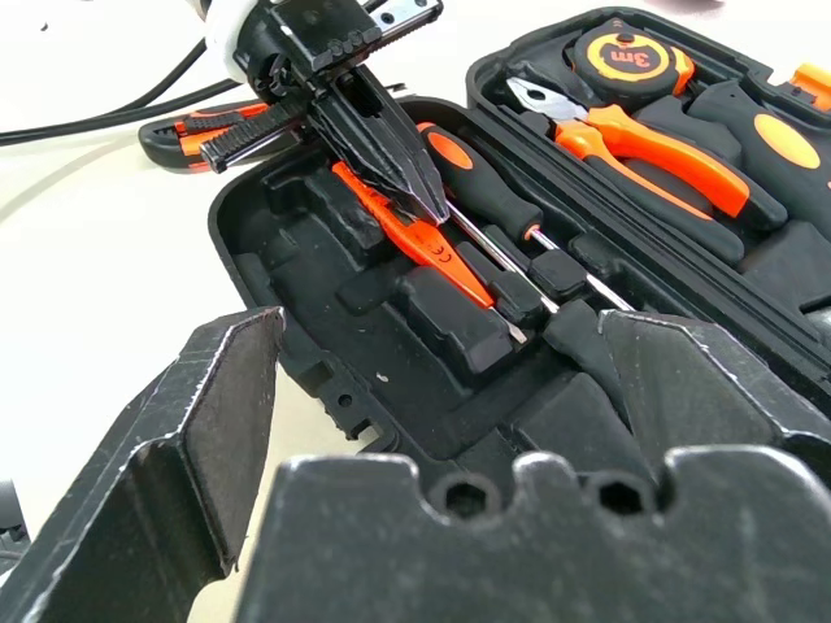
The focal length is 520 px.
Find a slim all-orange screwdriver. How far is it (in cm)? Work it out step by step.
Location: (413, 234)
Edges: (420, 265), (443, 235)
Apparent size = sqrt((443 - 420)^2 + (265 - 235)^2) = 38 px
Real size ≈ 1.7 cm
Depth = focal length * real size / apparent size = 520 * 1.7 / 38 = 23.3 cm
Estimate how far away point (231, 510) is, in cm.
6.9
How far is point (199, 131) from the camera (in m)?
0.270
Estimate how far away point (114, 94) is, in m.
0.310
